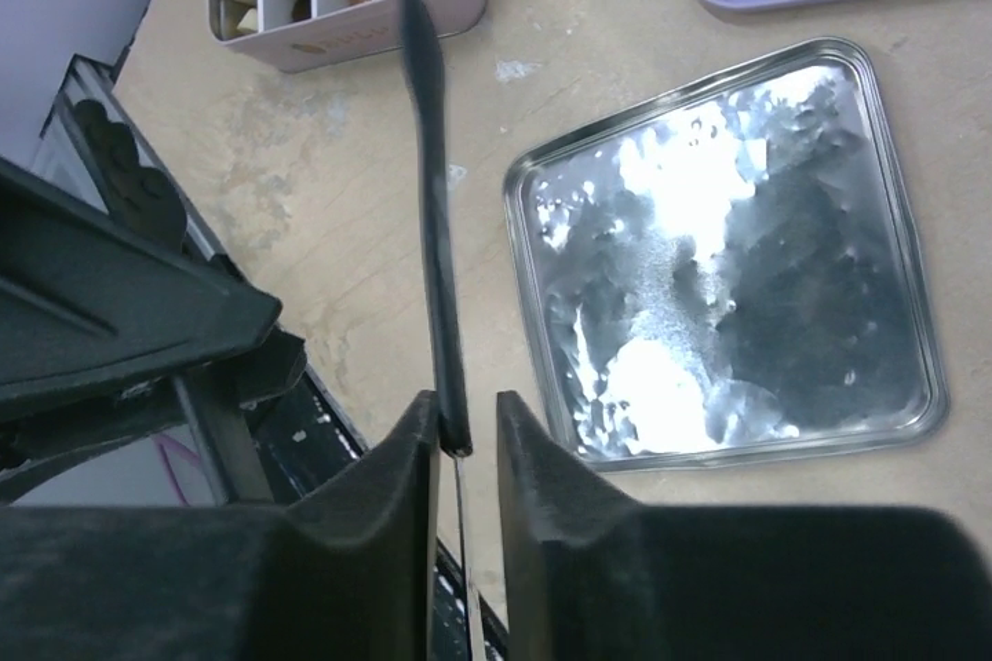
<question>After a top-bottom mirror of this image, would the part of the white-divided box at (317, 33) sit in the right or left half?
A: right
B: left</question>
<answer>B</answer>
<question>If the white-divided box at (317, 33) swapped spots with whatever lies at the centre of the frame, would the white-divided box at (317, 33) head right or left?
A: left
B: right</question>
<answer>B</answer>
